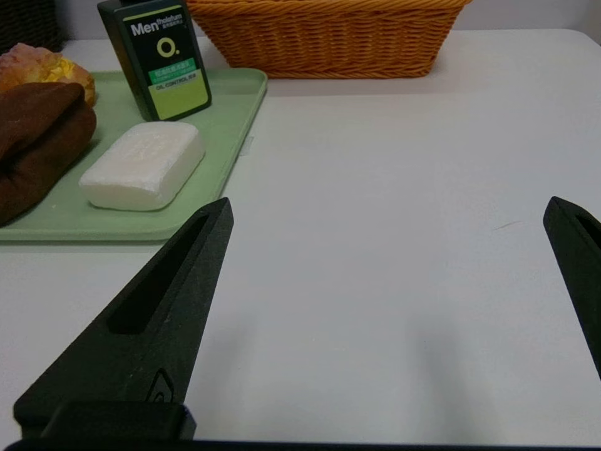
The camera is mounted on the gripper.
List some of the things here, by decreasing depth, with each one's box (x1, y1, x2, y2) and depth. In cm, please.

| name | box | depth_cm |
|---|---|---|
| orange wicker basket | [187, 0, 471, 78] | 41.3 |
| black green bottle | [98, 0, 212, 121] | 33.5 |
| white soap bar | [80, 122, 204, 210] | 27.6 |

